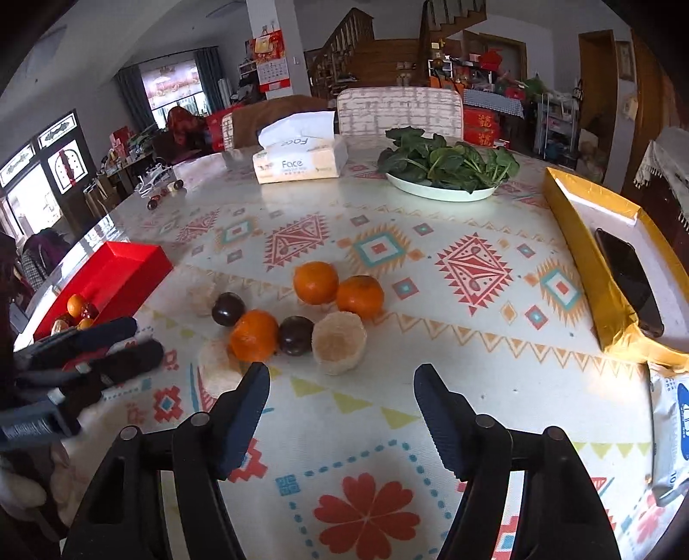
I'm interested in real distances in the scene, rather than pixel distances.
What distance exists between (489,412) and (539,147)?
12.869 feet

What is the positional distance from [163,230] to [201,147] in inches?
142.21

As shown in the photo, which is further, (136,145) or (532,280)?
(136,145)

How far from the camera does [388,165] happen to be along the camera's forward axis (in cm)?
31.0

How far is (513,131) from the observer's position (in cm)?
211.0

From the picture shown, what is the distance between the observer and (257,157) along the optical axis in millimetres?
365

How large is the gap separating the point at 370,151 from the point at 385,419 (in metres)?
0.47

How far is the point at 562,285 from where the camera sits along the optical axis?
0.18m

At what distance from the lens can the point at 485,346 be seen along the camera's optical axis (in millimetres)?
159

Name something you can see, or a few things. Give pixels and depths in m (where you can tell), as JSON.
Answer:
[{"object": "red tray", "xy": [124, 268], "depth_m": 0.303}, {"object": "gold box", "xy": [589, 276]}]

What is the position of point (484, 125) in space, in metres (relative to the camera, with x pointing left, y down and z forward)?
(-1.090, -1.304, 1.466)

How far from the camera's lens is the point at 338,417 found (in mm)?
144

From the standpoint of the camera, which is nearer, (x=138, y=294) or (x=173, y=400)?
(x=173, y=400)

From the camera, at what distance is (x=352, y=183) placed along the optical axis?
0.36 meters

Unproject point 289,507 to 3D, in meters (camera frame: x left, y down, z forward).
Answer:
(0.028, 0.114, 0.109)

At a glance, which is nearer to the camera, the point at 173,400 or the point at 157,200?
the point at 173,400

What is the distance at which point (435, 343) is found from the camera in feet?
0.55

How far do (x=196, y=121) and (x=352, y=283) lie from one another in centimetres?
386.7
